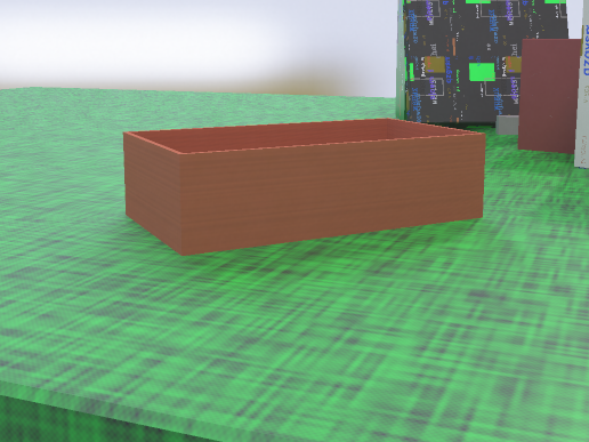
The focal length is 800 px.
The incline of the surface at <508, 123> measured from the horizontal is 90°.
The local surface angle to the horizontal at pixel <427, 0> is 71°.
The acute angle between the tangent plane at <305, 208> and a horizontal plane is 90°.
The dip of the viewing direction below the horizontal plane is 13°.
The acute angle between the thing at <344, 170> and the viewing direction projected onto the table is 63°.
